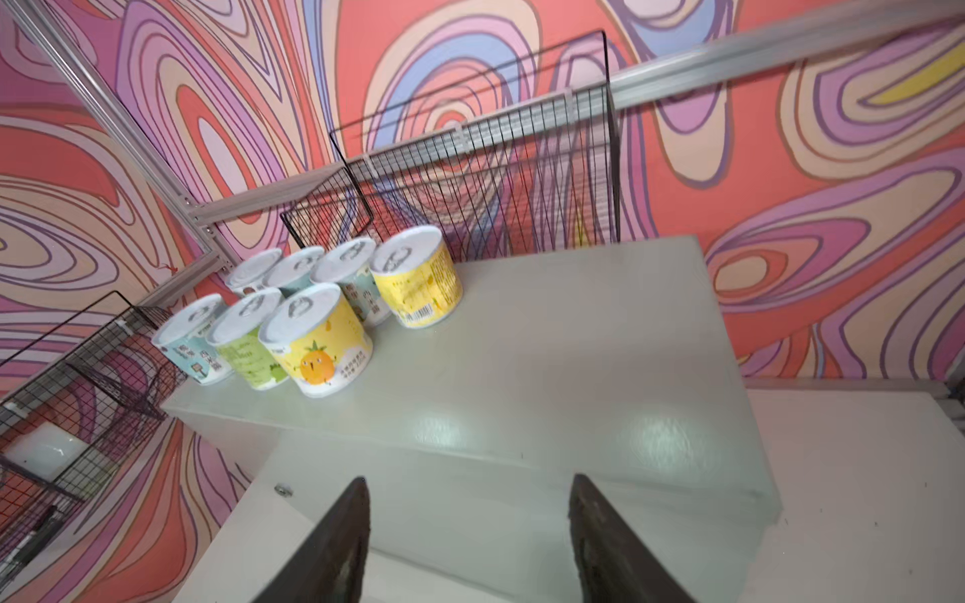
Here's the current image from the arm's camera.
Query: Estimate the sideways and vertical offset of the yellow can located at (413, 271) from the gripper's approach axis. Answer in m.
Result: The gripper should go 0.039 m left and 0.022 m down.
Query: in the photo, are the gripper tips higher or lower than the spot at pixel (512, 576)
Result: The gripper tips are higher in the photo.
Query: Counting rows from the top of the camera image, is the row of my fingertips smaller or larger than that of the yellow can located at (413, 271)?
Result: The row number is larger for the fingertips.
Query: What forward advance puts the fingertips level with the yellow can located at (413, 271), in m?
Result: 0.211 m ahead.
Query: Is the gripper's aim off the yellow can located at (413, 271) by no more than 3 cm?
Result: no
